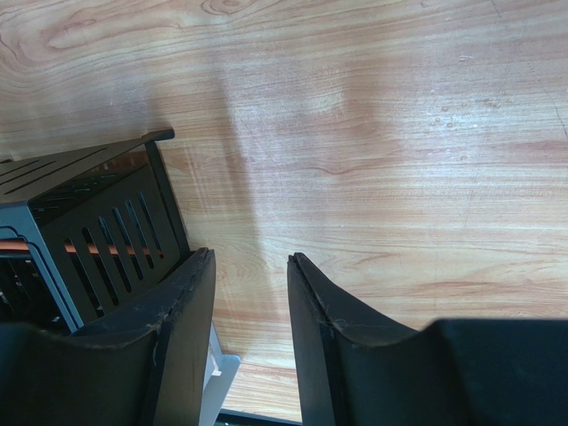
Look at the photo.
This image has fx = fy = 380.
Guess how far the surface at (224, 111) is from the lens. Report lengths in meters. Leave out the unit.
0.252
Guess how far the surface at (247, 130) is from the lens. Report lengths in meters. Leave out the unit.
0.254
Guess how far the surface at (555, 70) is from the lens. Report lengths in meters. Leave out the unit.
0.204
Guess how far the surface at (239, 173) is from the lens. Report lengths in meters. Leave out the unit.
0.269
Guess how far the surface at (289, 241) is from the lens. Report lengths in meters. Leave out the unit.
0.283
Guess how far the surface at (235, 22) is from the lens. Report lengths in meters. Leave out the unit.
0.226
Camera-to-surface at (310, 47) range in meters? Leave out the unit.
0.224
